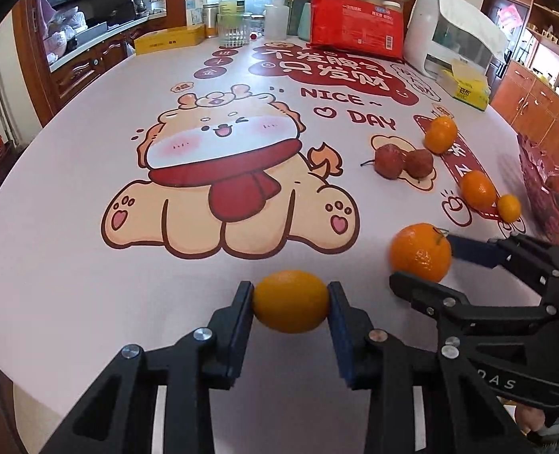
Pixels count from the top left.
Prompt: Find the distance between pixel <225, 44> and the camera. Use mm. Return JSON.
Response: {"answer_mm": 451}

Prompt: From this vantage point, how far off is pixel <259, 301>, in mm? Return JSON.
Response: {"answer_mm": 103}

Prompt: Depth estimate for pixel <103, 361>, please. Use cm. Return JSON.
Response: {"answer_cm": 10.6}

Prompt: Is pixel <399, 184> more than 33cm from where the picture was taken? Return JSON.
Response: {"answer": false}

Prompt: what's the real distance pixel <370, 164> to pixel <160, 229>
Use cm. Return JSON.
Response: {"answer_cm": 19.7}

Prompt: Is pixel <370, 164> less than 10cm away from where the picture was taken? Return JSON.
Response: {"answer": false}

